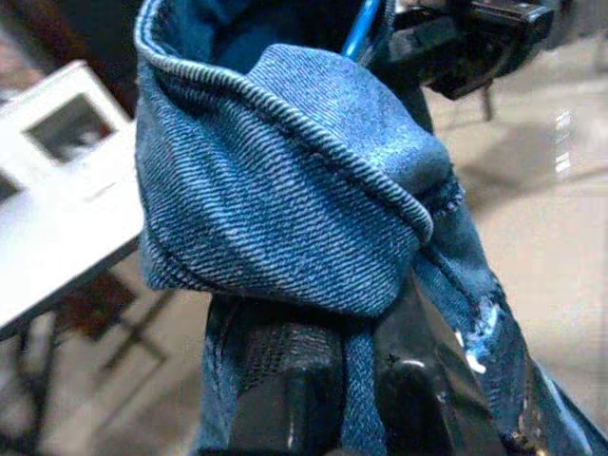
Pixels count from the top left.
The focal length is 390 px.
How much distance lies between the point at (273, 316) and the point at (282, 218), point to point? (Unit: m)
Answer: 0.017 m.
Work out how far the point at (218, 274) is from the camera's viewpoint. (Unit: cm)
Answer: 6.2 cm.
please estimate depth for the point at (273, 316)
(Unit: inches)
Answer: 2.5 in.
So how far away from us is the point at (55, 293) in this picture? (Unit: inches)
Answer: 19.9 in.
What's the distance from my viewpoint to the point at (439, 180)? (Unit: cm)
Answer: 7.9 cm.
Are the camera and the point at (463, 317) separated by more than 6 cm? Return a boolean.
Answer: True
